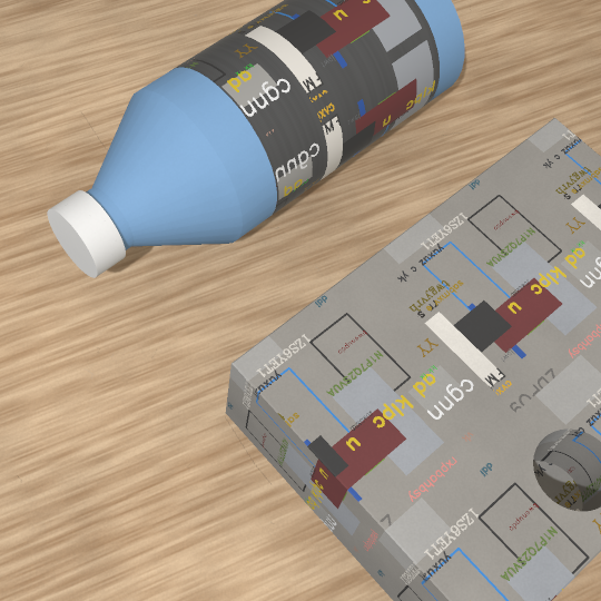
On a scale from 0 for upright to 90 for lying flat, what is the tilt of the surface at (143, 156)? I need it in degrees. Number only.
59
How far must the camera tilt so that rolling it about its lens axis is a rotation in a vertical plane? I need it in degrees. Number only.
61
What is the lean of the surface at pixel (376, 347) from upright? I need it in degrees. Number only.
90
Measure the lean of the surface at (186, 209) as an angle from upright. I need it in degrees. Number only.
25
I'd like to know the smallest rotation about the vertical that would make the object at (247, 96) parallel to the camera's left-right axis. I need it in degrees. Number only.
43
